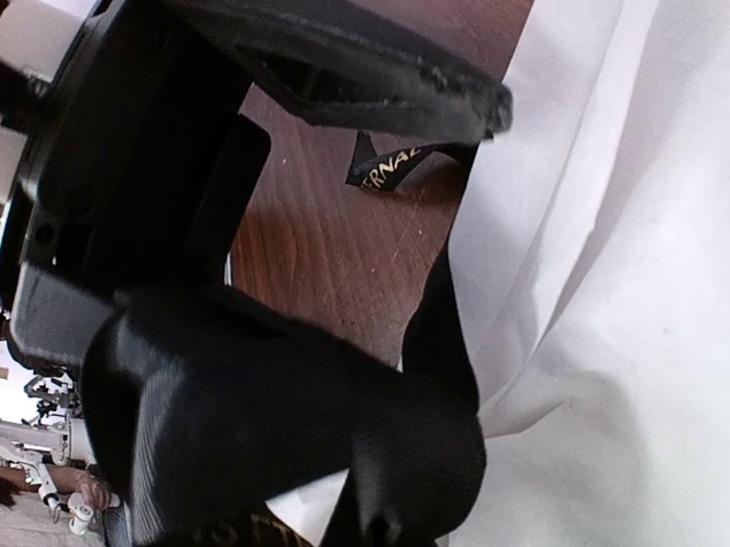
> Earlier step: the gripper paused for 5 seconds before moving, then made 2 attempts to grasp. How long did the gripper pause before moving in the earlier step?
The gripper paused for 5 seconds.
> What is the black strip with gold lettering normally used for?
Tying or decorating gifts
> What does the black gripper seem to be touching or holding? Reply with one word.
Ribbon
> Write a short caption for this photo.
Black lettered ribbon beside white material
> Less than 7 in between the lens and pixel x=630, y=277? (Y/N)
Y
